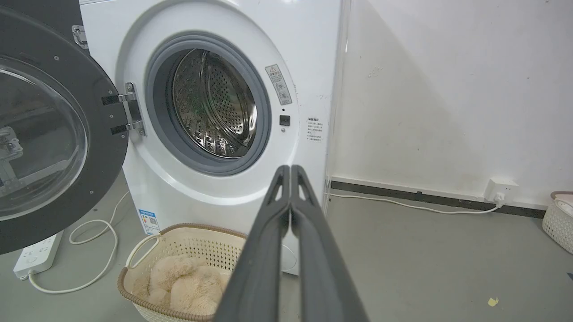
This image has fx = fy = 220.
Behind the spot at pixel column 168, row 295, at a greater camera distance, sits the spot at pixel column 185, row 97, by 14.7 centimeters.
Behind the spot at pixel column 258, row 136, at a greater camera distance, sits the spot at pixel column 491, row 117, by 29.5 centimeters.
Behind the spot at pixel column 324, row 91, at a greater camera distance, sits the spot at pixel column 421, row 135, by 47.9 centimeters.
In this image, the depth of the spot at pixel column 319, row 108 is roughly 41.7 centimeters.
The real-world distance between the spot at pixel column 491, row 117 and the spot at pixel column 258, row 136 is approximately 87.9 centimeters.
